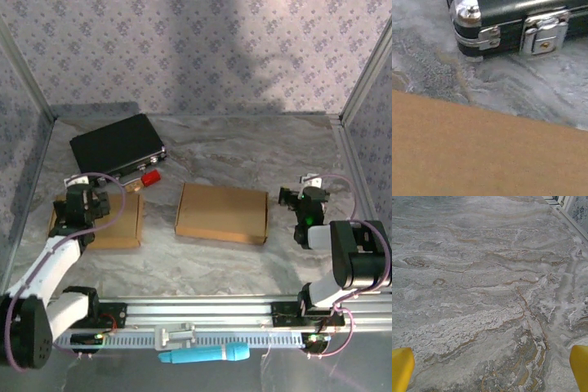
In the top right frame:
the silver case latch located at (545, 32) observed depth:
20 cm
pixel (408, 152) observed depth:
16 cm
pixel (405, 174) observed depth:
16 cm
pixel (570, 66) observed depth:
24 cm
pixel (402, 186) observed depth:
16 cm
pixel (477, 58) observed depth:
24 cm
